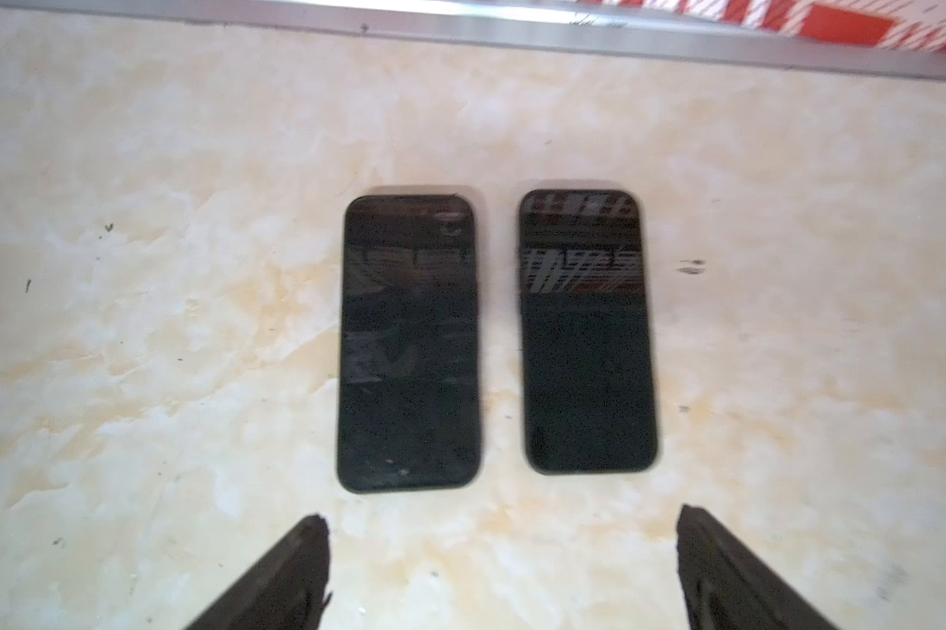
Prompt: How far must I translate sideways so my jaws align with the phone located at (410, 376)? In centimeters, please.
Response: 4.8 centimeters to the left.

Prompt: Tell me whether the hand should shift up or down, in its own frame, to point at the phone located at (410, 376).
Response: Down.

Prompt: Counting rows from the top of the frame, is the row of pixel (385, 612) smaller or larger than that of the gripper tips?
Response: Larger.

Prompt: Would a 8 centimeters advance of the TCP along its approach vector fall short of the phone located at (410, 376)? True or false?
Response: True

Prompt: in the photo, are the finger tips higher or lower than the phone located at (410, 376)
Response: Lower.

